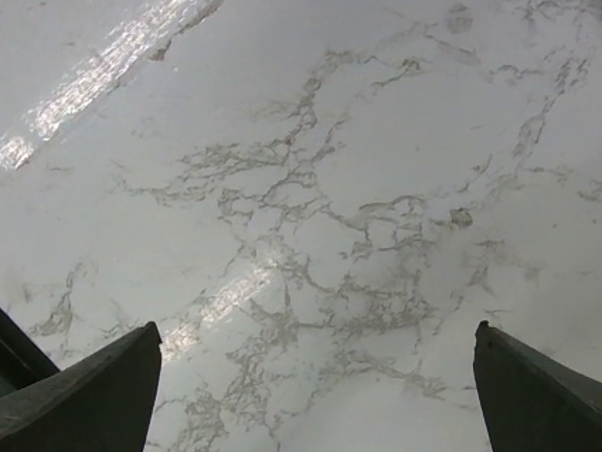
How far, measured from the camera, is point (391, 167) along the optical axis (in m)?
0.283

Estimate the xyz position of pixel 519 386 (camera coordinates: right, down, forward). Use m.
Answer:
(0.046, 0.034, 0.113)

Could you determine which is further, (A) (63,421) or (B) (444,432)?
(B) (444,432)

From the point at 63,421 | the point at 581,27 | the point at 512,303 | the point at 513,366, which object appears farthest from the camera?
the point at 512,303

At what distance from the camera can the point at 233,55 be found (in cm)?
27.7

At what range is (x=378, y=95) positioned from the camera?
0.909 feet

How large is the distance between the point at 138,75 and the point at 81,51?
2.9 centimetres

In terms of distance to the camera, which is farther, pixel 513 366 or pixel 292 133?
pixel 292 133

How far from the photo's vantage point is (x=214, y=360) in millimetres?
307

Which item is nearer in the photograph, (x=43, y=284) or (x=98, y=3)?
(x=98, y=3)

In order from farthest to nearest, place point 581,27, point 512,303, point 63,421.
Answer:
point 512,303 > point 581,27 > point 63,421

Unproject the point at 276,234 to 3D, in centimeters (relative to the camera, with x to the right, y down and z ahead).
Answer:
(-1.2, 0.5, 29.2)

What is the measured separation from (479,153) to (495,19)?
0.209 feet

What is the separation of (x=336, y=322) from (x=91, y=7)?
199 mm

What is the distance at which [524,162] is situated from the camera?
280 mm

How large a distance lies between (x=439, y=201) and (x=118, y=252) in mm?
171

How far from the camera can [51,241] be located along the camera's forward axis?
0.298 metres

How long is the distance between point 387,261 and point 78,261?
0.541ft

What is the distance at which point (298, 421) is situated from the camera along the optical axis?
1.024 ft

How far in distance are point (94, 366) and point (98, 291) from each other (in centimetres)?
20.1

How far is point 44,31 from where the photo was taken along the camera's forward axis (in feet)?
0.913

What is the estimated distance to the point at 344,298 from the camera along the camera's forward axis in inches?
11.70

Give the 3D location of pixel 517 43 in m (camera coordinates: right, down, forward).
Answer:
(0.105, -0.088, 0.270)
